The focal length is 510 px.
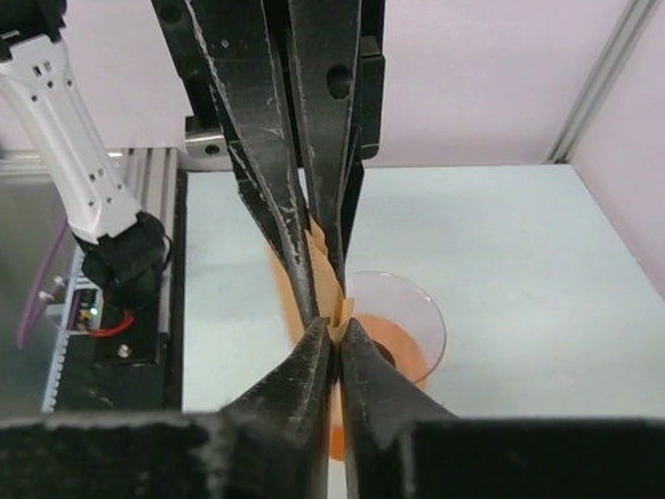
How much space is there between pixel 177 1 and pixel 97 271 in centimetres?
46.9

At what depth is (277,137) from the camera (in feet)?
0.50

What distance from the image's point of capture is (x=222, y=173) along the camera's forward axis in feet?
2.76

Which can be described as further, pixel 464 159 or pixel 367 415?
pixel 464 159

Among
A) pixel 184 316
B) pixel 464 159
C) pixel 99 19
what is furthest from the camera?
pixel 464 159

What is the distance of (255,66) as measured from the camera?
0.14 m

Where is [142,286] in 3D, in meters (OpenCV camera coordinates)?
(-0.232, 0.046, 0.615)

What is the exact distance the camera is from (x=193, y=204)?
2.587 ft

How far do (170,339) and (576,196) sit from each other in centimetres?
72.1

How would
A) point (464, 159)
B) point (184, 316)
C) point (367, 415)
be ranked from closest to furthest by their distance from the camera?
point (367, 415) < point (184, 316) < point (464, 159)

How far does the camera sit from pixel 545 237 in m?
0.81

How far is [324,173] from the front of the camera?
0.16 meters

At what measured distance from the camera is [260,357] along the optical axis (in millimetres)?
621

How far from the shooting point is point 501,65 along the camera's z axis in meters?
0.84

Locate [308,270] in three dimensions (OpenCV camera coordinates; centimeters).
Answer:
(-0.8, 0.7, 16.1)

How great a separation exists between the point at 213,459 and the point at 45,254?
0.77 metres

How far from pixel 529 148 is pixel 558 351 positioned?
473mm

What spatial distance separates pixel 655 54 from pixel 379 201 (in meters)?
0.47

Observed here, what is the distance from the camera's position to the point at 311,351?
0.11 metres

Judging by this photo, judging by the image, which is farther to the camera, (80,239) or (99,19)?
(99,19)

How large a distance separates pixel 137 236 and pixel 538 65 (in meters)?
0.70

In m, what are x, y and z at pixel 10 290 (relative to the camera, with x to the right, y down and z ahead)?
(-0.419, 0.054, 0.654)

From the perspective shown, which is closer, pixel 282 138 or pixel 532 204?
pixel 282 138
